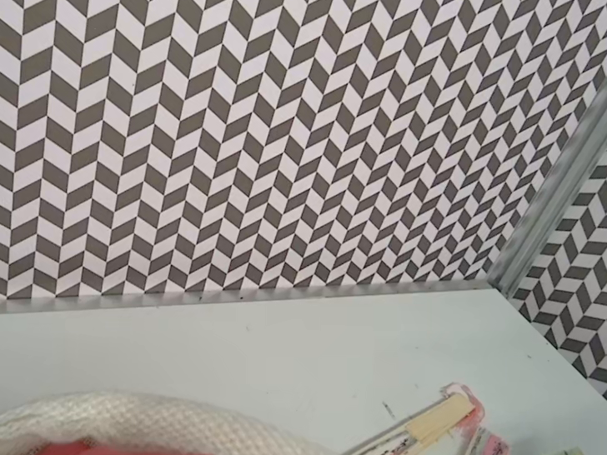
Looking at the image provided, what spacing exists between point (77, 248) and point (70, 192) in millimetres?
67

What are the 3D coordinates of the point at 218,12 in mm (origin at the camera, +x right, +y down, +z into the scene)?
(-74, -174, 471)

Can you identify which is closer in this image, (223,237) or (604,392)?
(223,237)

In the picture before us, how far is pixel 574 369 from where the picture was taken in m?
0.817

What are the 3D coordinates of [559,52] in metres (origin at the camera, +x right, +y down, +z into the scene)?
(0.276, -0.189, 0.705)

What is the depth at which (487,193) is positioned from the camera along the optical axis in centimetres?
79.6

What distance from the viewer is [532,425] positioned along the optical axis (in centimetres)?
69.9

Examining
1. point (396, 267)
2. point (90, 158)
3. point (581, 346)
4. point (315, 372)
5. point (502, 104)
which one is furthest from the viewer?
point (581, 346)

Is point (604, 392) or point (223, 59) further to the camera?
point (604, 392)

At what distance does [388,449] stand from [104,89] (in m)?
0.413

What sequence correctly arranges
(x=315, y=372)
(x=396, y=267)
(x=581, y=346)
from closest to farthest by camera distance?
1. (x=315, y=372)
2. (x=396, y=267)
3. (x=581, y=346)

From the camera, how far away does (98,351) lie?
520 mm

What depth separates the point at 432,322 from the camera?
78.6cm

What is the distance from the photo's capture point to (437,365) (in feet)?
2.361

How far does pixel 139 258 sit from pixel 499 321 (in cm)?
51.1

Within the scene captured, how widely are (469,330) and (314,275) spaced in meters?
0.220

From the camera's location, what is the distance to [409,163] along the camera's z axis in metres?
0.696

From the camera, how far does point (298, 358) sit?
0.625 metres

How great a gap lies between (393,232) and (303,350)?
201mm

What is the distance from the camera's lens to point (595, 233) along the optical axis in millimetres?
849

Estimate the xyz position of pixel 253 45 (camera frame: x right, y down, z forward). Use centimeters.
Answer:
(-4.6, -15.5, 50.5)

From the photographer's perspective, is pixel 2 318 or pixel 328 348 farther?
pixel 328 348

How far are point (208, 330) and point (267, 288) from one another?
0.397 feet
